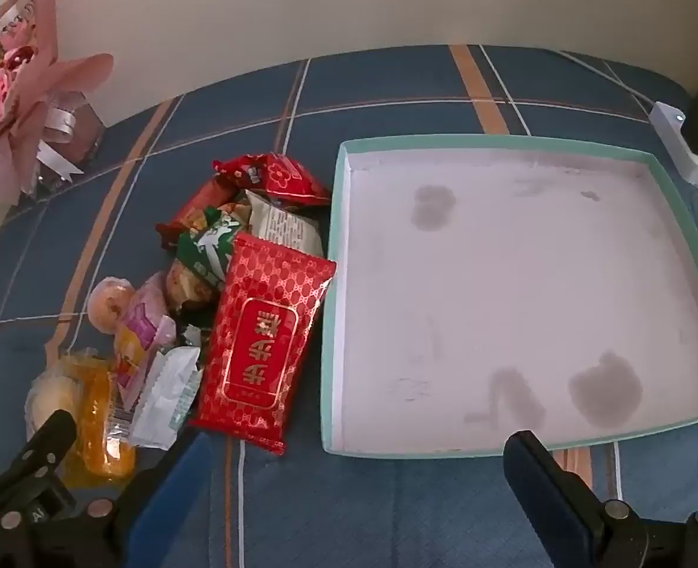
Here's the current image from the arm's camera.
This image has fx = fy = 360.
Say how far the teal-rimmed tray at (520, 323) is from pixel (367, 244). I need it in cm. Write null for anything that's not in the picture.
Straight-line distance, the teal-rimmed tray at (520, 323) to pixel (367, 244): 11.9 centimeters.

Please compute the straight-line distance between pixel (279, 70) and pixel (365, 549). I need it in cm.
Pixel (365, 549) lies at a distance from pixel (279, 70) of about 53.7 centimeters.

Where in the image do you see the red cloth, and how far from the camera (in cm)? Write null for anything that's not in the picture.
null

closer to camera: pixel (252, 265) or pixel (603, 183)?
Of pixel (252, 265) and pixel (603, 183), the lower depth value goes to pixel (252, 265).

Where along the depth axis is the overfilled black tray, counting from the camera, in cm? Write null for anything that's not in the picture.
null

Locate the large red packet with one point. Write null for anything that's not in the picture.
(260, 348)

